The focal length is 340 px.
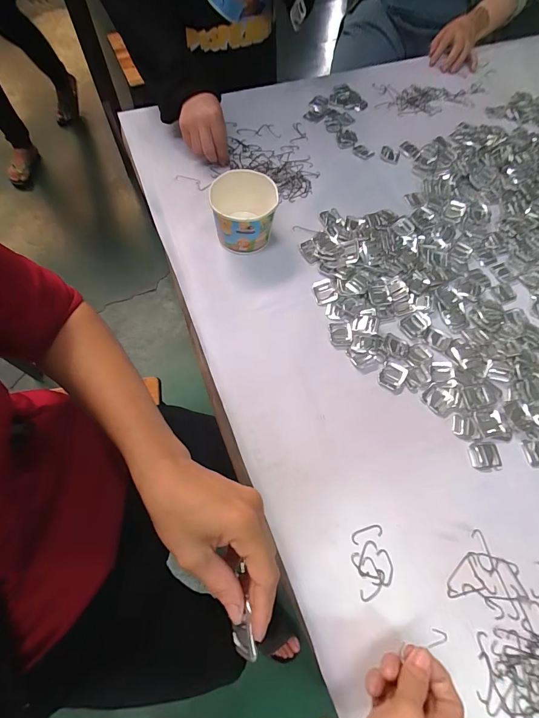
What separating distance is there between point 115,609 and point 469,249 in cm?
71.0

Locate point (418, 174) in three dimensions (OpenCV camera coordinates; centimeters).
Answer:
(26.5, -32.7, 59.8)

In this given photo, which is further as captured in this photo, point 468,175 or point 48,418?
point 468,175

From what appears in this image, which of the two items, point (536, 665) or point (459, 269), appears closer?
point (536, 665)

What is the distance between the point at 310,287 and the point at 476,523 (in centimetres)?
34.6

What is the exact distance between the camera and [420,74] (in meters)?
0.763

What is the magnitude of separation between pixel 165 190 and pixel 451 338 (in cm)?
49.3

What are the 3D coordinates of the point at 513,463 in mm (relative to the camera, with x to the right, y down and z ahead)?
(286, 122, 394)

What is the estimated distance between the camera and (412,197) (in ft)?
1.895

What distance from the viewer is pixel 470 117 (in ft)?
2.220

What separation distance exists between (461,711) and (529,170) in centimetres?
76.3

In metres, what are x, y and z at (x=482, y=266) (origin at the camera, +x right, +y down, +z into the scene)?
(0.328, -0.142, 0.519)

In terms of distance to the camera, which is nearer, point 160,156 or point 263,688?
point 160,156

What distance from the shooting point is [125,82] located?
3.414 feet

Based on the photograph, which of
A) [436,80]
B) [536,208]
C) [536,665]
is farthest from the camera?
[436,80]

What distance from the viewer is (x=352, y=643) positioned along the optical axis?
0.316 meters

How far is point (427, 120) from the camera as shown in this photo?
67.2 centimetres

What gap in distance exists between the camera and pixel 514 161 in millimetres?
605

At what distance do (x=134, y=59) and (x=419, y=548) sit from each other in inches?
31.44

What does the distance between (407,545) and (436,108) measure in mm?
810

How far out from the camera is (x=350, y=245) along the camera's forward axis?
0.502 meters

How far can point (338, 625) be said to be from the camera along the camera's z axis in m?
0.321

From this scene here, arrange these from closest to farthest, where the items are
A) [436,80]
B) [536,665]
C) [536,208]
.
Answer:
[536,665], [536,208], [436,80]
